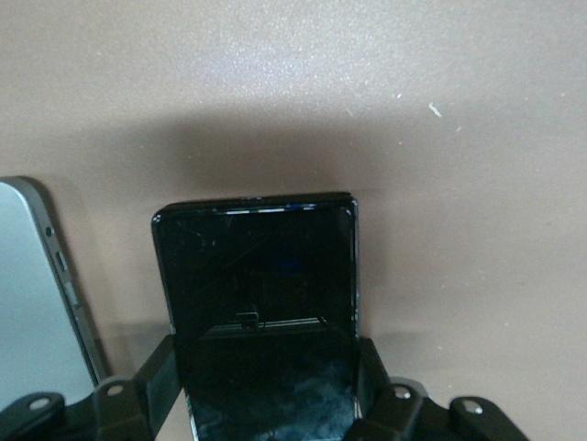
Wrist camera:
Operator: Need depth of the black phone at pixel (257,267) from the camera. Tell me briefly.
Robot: 0.128m from the camera.
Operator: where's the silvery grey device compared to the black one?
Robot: to the left of it
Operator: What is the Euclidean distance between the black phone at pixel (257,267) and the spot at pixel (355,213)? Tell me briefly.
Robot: My estimate is 0.040m.
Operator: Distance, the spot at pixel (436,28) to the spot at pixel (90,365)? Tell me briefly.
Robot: It's about 0.187m.
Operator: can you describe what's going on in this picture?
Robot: a black gripper is reaching in from the bottom of the frame, with its jaws on either side of a dark, glossy phone-like device. a silvery grey device with rounded corners is partly visible at the left edge. the surface behind them is plain beige with a soft shadow and a few small light specks.
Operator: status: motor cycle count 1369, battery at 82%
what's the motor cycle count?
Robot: the motor cycle count is 1369.
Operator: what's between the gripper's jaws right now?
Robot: a glossy black phone
